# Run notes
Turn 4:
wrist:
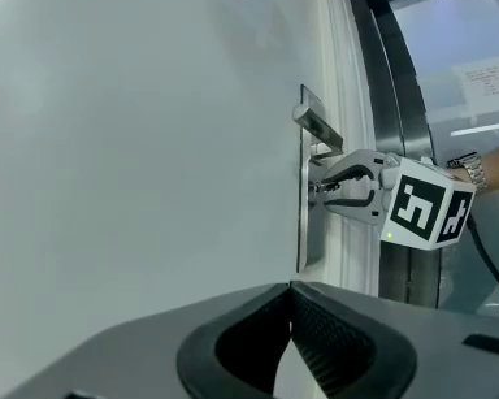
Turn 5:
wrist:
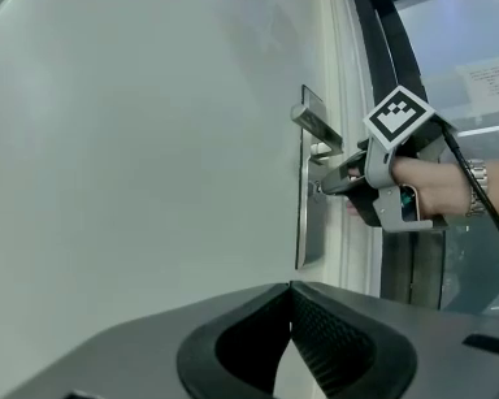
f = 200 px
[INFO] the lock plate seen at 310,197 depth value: 30.2 cm
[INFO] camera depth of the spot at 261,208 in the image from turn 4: 24.7 cm
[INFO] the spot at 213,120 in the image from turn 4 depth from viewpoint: 20.8 cm
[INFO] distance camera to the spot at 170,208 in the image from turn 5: 18.5 cm
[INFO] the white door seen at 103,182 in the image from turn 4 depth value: 13.9 cm
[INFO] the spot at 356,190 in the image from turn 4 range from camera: 35.2 cm
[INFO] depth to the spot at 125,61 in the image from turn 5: 15.0 cm
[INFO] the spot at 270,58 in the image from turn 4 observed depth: 27.1 cm
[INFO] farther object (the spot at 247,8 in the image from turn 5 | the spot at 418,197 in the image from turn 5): The spot at 247,8 in the image from turn 5
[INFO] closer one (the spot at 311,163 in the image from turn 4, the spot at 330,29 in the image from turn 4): The spot at 311,163 in the image from turn 4
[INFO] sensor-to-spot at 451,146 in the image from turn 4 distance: 43.1 cm
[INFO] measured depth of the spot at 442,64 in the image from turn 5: 43.0 cm
